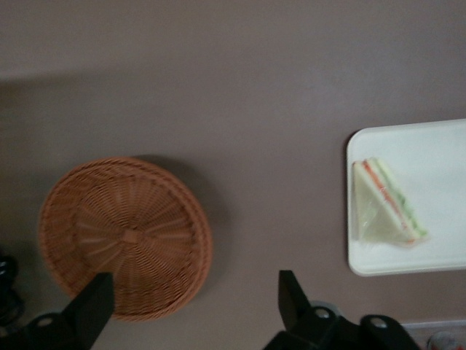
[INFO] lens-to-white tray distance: 0.475 m
